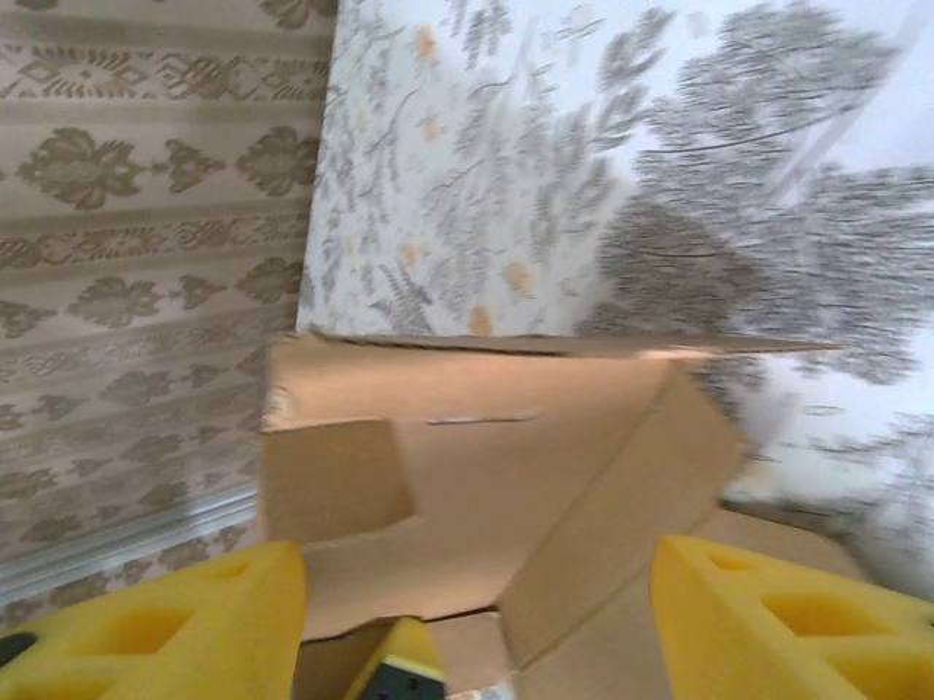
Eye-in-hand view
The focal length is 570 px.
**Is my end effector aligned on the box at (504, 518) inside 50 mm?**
nope

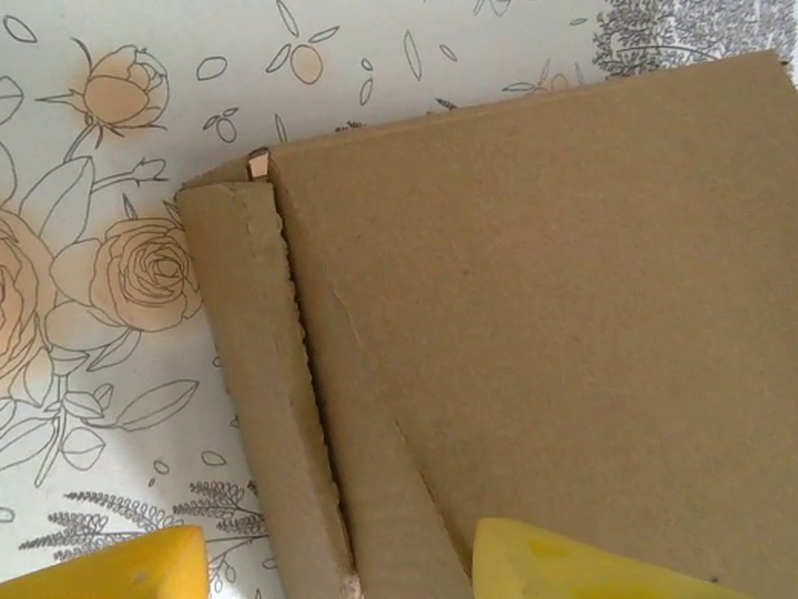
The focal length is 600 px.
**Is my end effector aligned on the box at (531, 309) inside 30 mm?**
nope

